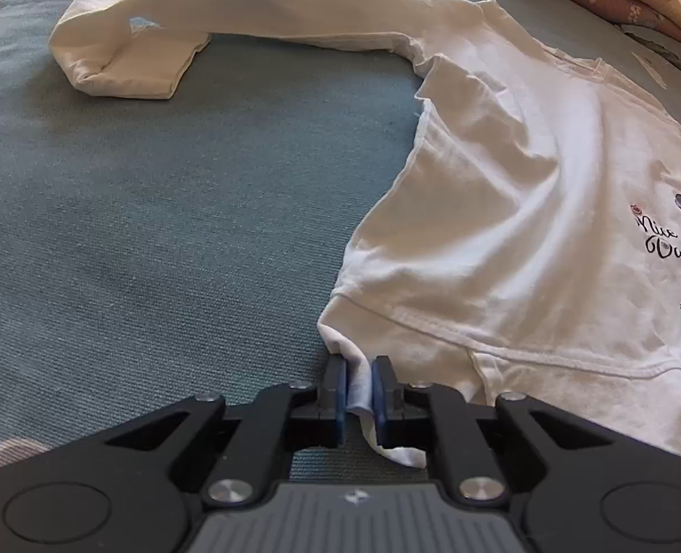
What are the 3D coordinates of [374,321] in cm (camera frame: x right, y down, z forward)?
(1.3, 1.8, 16.6)

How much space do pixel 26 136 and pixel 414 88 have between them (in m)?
0.26

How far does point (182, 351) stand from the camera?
6.06 inches

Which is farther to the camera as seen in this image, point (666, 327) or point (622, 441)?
point (666, 327)

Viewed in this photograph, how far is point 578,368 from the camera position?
0.17 m

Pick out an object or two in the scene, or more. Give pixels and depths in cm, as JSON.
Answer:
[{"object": "blue bed sheet", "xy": [160, 221], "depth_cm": 18.1}, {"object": "white long-sleeved shirt", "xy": [532, 198], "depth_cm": 22.7}]

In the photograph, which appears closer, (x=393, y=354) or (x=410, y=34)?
(x=393, y=354)

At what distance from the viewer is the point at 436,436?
0.258ft

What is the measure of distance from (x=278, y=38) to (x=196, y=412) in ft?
0.90

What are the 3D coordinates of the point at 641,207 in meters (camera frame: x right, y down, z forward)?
(0.252, -0.056, 0.288)

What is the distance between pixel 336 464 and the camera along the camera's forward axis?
0.14 metres

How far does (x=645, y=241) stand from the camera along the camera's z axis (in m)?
0.26

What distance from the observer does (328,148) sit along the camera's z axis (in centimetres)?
22.8

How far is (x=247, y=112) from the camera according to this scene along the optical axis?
0.23 m

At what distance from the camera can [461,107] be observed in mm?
247

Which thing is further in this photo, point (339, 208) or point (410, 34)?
point (410, 34)

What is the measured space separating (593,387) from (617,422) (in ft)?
0.07

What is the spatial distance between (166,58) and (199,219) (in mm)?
134
